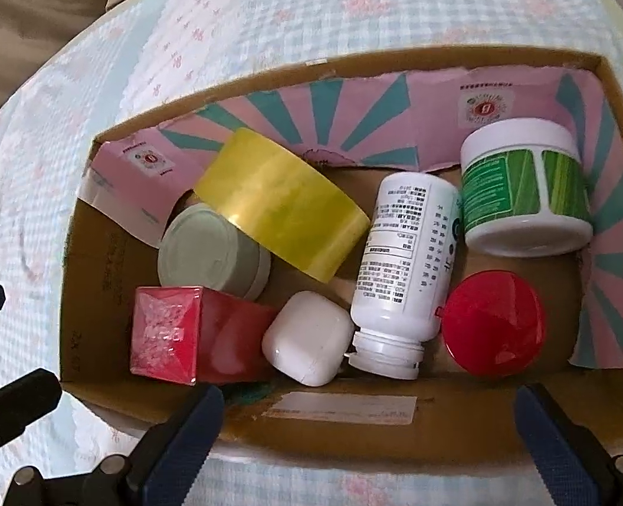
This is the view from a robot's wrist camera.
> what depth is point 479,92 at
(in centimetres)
15.3 centimetres.
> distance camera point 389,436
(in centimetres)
12.1 centimetres.
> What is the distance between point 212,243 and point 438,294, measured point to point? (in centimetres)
13.5 centimetres.
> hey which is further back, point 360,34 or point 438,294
Point 360,34.
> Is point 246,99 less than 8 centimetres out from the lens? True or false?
False.
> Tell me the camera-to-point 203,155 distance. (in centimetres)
23.8 centimetres.
